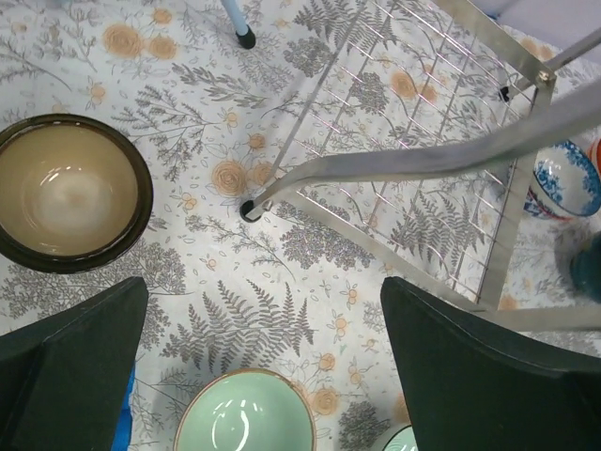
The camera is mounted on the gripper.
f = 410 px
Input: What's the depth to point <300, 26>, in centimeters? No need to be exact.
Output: 51
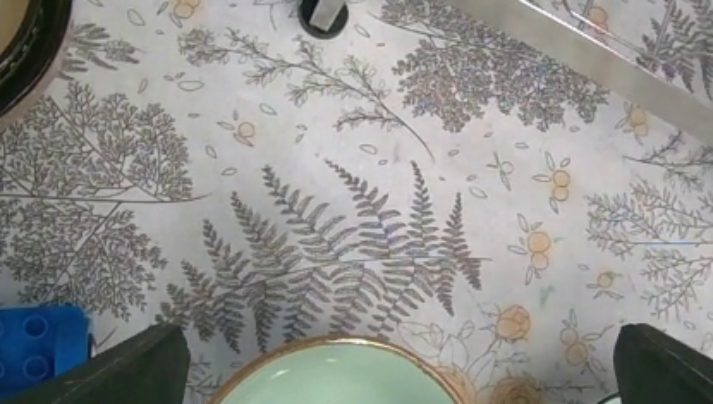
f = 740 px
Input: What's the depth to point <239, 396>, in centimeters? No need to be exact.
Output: 28
